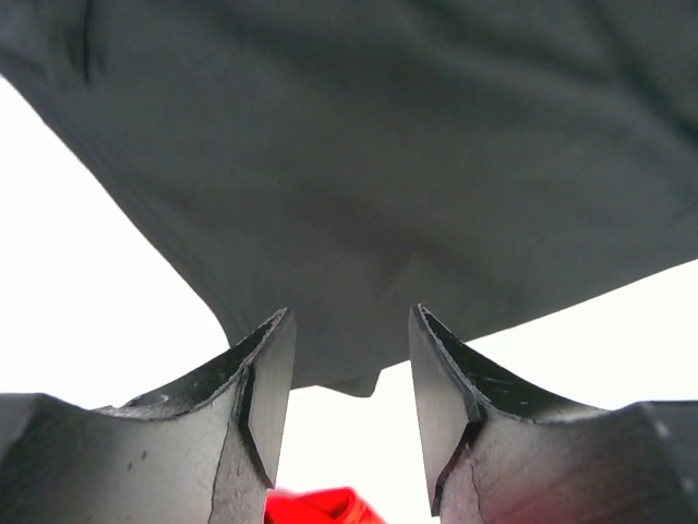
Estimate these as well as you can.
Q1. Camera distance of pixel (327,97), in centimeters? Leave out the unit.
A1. 21.5

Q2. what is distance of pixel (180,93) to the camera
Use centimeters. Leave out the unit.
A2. 22.0

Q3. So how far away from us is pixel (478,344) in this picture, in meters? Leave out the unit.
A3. 0.260

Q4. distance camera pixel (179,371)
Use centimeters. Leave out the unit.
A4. 28.9

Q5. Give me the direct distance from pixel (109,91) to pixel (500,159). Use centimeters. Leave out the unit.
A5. 20.7

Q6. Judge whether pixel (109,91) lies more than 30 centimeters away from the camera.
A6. no

